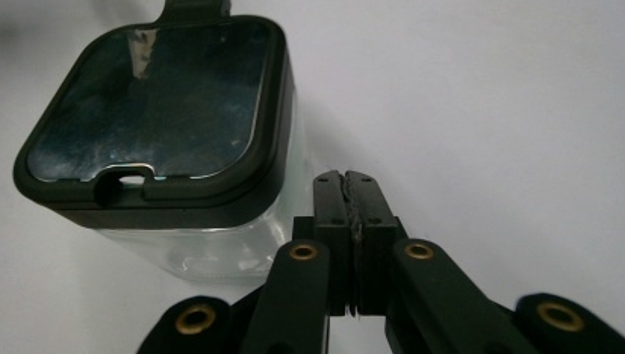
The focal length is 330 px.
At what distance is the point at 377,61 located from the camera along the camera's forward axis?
0.223 meters

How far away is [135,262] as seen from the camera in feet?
0.547

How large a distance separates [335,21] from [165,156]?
208 millimetres

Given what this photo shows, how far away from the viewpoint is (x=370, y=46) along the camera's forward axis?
0.764 ft

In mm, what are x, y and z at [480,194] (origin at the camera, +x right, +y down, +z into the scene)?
(85, 9, 164)

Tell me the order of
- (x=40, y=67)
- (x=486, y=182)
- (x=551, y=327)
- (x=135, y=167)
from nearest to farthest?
(x=551, y=327)
(x=135, y=167)
(x=486, y=182)
(x=40, y=67)

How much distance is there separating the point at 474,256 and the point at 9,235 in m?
0.246

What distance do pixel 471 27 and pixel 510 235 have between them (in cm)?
15.6

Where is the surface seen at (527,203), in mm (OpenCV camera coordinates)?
(105, 13, 159)

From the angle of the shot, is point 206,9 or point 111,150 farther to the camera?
point 206,9

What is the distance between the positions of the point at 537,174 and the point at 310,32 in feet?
0.589

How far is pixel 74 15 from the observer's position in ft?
0.976

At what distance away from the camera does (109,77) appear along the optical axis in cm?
10.8

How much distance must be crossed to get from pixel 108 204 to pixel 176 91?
0.038 meters

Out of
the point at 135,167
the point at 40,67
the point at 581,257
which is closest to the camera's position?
the point at 135,167

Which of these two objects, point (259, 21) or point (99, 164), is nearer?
point (99, 164)

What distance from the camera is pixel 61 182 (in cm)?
8.7

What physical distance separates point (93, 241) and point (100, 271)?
2.0 centimetres

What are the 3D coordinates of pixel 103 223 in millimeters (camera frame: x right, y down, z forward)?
(-61, 14, 96)

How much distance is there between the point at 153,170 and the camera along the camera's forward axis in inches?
3.39

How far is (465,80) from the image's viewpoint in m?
0.205

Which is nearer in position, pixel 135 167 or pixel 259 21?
pixel 135 167

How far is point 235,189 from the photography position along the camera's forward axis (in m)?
0.084
